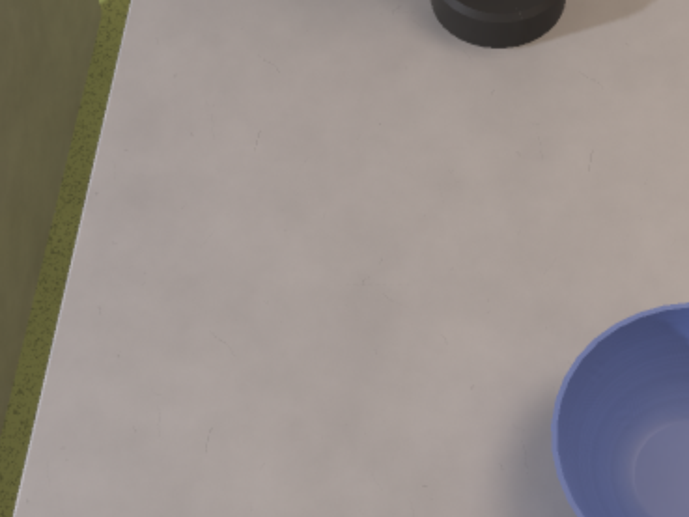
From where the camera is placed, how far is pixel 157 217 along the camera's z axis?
0.92m

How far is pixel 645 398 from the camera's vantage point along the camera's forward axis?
2.735ft

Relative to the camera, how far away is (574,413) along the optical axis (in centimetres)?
80.4

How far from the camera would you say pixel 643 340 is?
82.2 cm

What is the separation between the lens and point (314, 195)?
92.2 cm

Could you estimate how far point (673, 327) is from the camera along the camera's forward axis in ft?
2.70

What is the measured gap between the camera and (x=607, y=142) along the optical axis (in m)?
0.93
